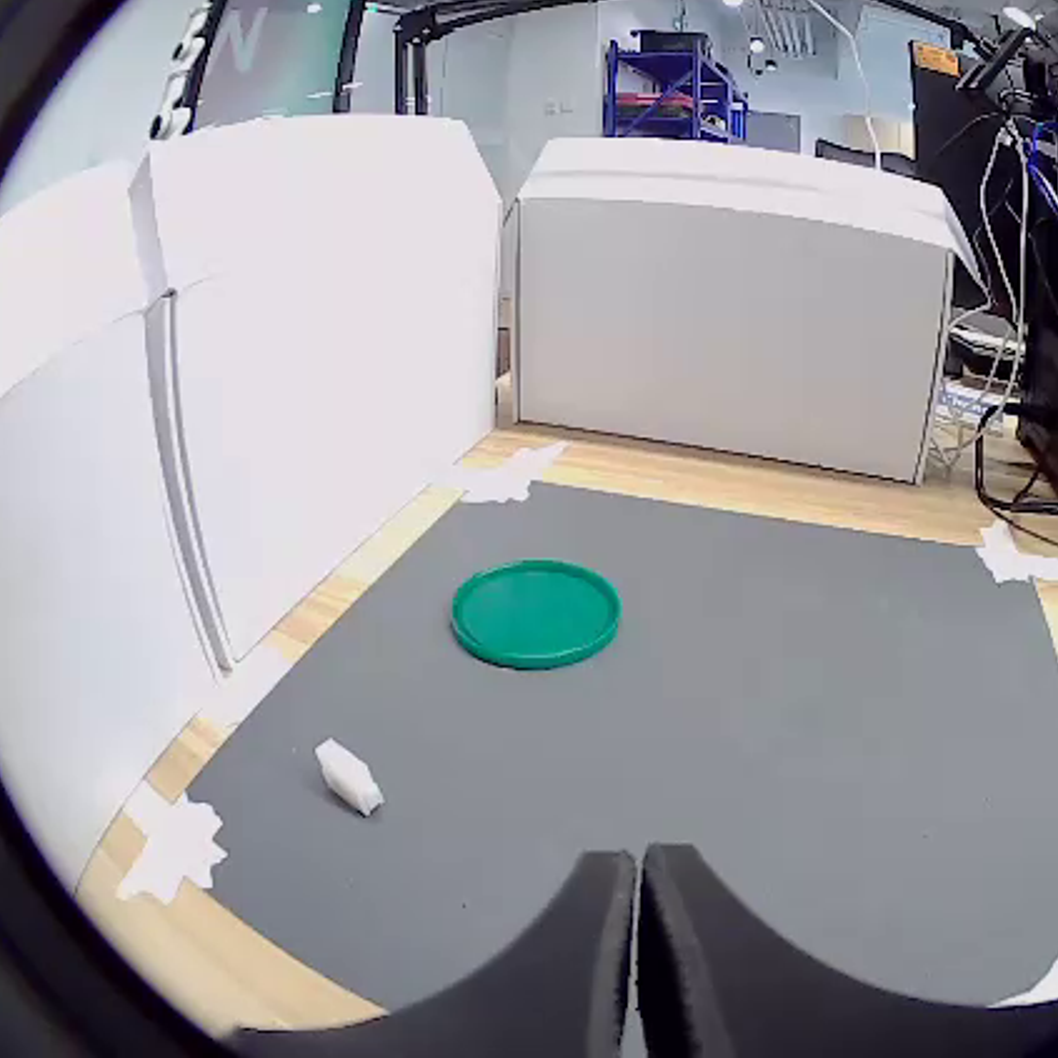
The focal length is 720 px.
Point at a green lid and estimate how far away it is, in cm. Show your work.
Pixel: (534, 611)
Endpoints: (451, 614), (621, 614)
Apparent size = 621 − 451 = 170 px
Actual size ≈ 8.7 cm
Depth = focal length × actual size ÷ apparent size = 720 × 8.7 ÷ 170 = 36.8 cm
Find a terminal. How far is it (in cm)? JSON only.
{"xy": [348, 779], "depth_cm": 22.2}
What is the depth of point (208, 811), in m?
0.200
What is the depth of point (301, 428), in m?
0.331
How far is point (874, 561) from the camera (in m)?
0.412
